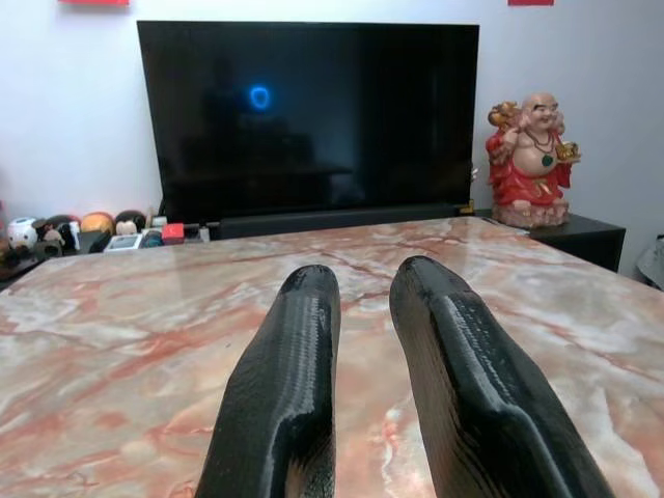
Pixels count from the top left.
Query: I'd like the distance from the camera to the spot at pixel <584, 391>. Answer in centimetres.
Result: It's roughly 34 cm from the lens.
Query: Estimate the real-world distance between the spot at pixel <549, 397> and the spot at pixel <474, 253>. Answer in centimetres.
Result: Roughly 66 cm.
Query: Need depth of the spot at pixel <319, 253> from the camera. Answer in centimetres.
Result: Depth: 73 cm.
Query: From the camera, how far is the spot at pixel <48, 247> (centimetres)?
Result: Approximately 127 cm.
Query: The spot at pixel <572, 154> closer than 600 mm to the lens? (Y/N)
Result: N.
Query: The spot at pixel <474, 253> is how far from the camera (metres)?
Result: It's about 0.69 m away.
